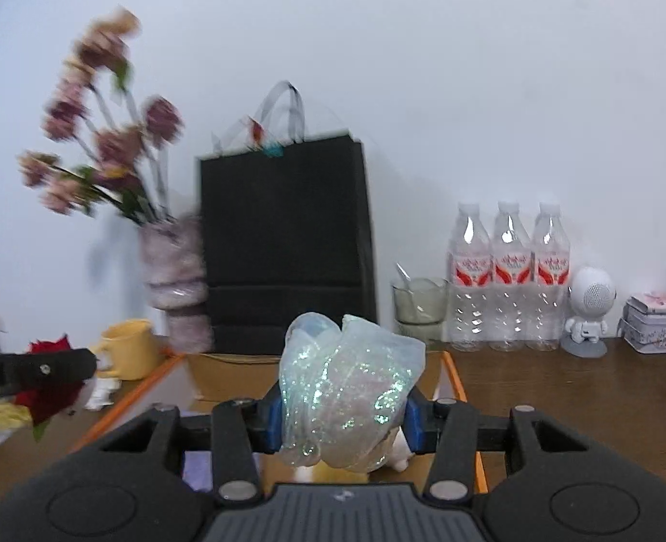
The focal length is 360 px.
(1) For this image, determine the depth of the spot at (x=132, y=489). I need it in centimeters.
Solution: 4.8 centimetres
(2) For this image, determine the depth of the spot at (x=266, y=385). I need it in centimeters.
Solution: 41.5 centimetres
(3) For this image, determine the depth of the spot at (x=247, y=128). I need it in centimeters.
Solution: 57.0 centimetres
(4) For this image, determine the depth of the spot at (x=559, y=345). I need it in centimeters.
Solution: 48.4 centimetres
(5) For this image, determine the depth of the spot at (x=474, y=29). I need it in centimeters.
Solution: 44.2 centimetres
